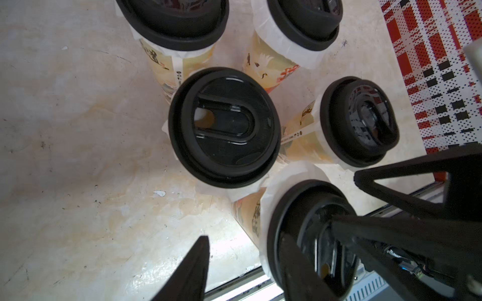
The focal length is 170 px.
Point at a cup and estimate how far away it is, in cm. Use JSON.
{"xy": [176, 28], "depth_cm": 12.5}
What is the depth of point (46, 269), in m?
0.212
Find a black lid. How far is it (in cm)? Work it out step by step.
Pixel: (228, 153)
Edge pixels: (224, 67), (224, 187)
Size in pixels = 187 - 67 = 120 px
Actual size ≈ 8.1 cm
Distance from the camera = focal length * actual size / size in pixels = 170 * 8.1 / 120 = 11.5 cm
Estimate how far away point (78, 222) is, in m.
0.228
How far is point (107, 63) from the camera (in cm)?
26.8
